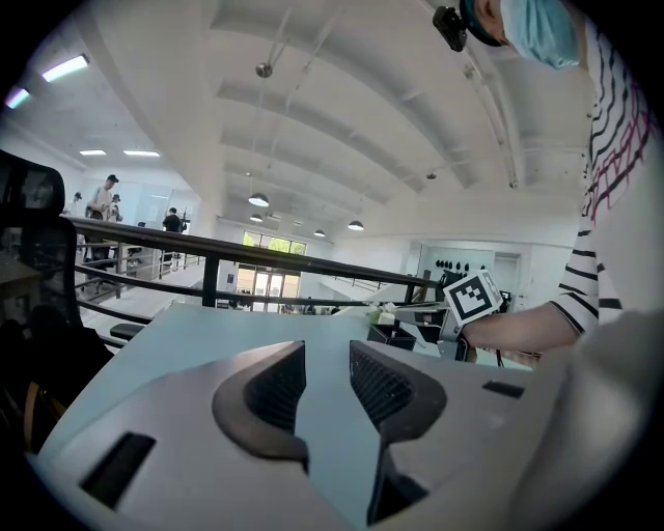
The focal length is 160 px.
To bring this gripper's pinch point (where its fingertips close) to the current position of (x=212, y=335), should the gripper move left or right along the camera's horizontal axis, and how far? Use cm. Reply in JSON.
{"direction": "left", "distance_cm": 37.1}

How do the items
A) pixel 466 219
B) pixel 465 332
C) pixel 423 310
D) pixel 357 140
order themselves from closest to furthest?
pixel 465 332 < pixel 423 310 < pixel 357 140 < pixel 466 219

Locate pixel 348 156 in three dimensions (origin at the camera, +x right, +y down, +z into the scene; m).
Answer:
(0.444, -3.054, 3.848)

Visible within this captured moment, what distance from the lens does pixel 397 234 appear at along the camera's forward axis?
18.052ft

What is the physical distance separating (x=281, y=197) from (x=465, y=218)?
6.679m

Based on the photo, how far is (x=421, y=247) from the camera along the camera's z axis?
20.289 ft

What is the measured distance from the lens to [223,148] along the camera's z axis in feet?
11.321

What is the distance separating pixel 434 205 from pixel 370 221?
2618 mm

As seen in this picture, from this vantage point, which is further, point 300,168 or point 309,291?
point 309,291

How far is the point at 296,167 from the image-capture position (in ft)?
14.631

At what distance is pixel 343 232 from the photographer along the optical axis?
7.232m

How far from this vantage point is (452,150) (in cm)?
248.8

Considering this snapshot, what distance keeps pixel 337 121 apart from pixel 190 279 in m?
5.770

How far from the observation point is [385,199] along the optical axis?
5.940 metres

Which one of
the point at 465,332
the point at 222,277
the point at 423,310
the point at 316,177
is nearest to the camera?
the point at 465,332

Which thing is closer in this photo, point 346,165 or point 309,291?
point 346,165

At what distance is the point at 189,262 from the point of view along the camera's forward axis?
3987mm

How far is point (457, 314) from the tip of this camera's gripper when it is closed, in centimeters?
20.4

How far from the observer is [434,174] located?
2529 millimetres

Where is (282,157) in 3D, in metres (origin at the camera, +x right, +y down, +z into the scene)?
(-1.447, -3.171, 3.944)

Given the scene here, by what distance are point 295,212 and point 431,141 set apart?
225.93 inches

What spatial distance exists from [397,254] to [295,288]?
17.076ft

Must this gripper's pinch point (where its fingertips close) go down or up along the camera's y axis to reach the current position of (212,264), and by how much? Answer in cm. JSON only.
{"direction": "up", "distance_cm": 5.4}

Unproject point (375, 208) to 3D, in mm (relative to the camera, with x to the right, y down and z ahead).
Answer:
(1841, -2418, 6385)

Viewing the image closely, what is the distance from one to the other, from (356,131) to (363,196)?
2.911 metres

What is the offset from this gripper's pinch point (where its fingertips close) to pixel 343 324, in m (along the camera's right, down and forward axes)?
(0.048, 0.229, 0.609)

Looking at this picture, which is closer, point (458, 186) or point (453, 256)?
point (458, 186)
